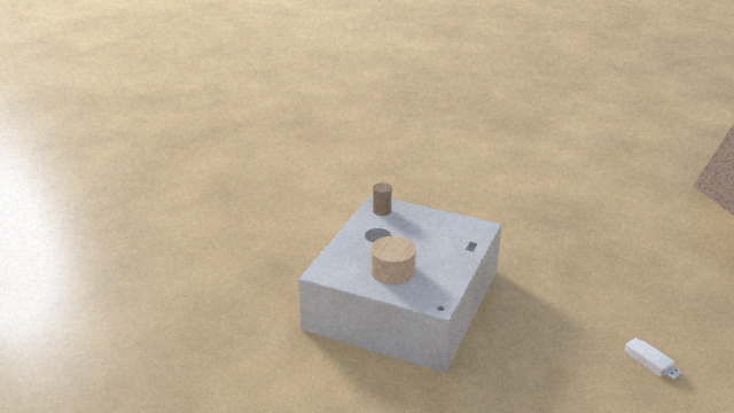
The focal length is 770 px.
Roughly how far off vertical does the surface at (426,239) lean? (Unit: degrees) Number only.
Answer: 90
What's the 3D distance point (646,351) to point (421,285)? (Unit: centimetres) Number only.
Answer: 13.1
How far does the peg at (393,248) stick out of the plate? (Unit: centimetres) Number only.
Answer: 1.6
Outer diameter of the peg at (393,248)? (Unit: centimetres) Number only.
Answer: 2.6
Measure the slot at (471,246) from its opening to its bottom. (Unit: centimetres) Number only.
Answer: 0.4
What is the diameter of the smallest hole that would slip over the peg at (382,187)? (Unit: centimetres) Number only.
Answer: 1.2
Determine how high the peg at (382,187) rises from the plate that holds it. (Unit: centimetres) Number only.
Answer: 1.8
